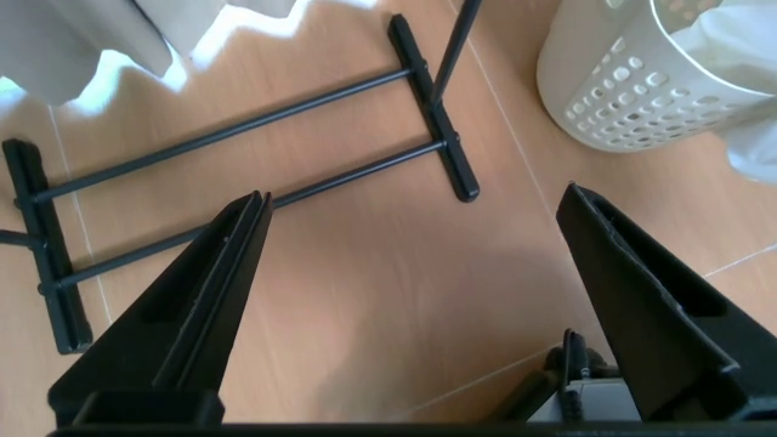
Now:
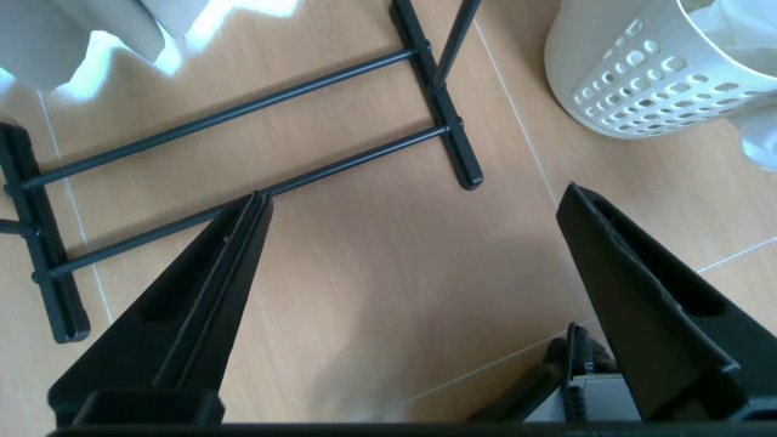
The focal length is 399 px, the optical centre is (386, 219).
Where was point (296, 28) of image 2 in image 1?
[298, 48]
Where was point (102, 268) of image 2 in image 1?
[106, 280]
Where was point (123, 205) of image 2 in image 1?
[128, 218]
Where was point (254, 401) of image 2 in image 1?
[255, 410]
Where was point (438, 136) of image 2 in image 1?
[436, 150]
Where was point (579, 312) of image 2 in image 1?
[576, 321]
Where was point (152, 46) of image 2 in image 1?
[160, 62]
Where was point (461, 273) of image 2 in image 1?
[460, 284]
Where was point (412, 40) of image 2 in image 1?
[409, 60]
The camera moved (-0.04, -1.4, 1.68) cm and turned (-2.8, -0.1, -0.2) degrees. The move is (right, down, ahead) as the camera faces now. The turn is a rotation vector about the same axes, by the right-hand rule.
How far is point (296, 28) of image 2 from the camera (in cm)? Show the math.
Match in image 1: (298, 48)
Lens distortion: small
Without the rotation = (298, 48) rotated by (2.8, 0.1, 0.2) degrees = (297, 24)
Parallax in y = 24 - 28 = -4 px, too small to triangulate
Depth by eye ~ 77.4 cm
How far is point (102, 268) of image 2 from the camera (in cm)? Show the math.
Match in image 1: (106, 280)
Lens distortion: small
Without the rotation = (106, 280) rotated by (2.8, 0.1, 0.2) degrees = (109, 259)
Parallax in y = 259 - 268 = -9 px, too small to triangulate
Depth by eye ~ 70.0 cm
